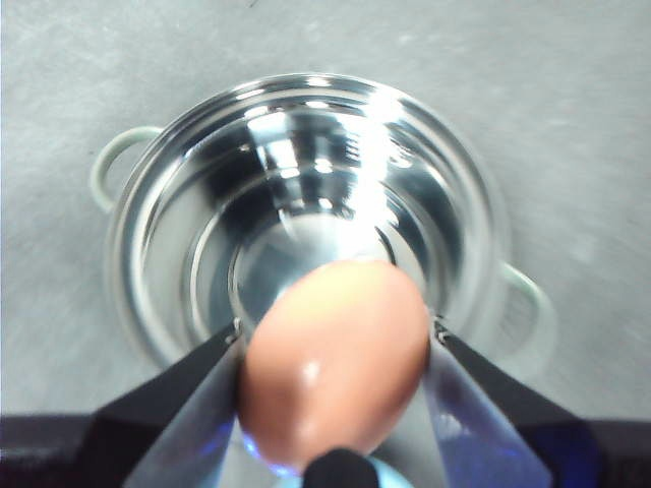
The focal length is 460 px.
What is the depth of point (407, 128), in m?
0.29
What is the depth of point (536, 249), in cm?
40.5
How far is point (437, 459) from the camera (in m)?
0.35
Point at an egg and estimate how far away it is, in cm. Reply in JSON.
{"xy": [336, 358], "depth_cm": 10.1}
